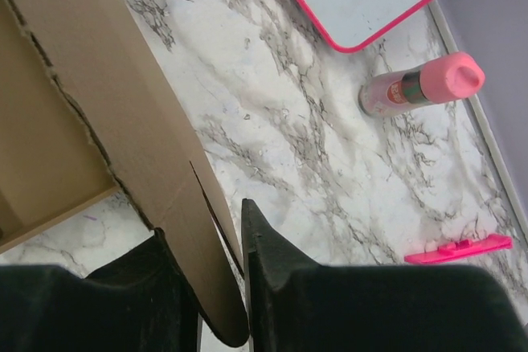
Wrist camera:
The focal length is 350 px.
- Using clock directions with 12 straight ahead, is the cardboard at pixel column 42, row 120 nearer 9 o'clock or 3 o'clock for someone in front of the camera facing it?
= 3 o'clock
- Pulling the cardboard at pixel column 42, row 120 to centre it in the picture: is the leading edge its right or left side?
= right
